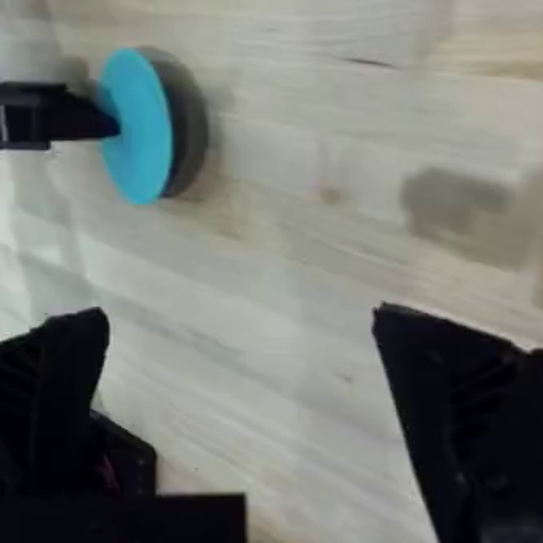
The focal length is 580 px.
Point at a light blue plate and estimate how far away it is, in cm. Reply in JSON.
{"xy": [131, 96], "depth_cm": 44.0}
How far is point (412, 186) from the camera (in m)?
0.349
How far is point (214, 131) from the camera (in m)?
0.425
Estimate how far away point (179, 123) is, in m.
0.441
